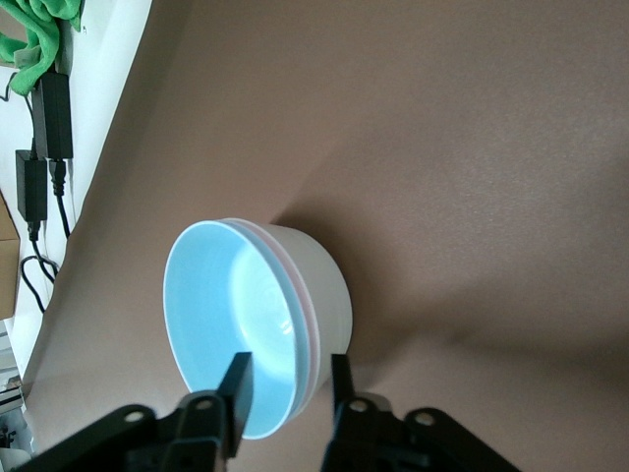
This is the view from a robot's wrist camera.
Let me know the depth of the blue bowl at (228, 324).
Approximately 26.6 centimetres.
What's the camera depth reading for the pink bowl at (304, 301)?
18.2 centimetres, roughly.
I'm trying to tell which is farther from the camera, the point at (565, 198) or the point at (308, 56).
I think the point at (308, 56).
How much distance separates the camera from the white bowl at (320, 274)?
Roughly 20.3 centimetres from the viewpoint.
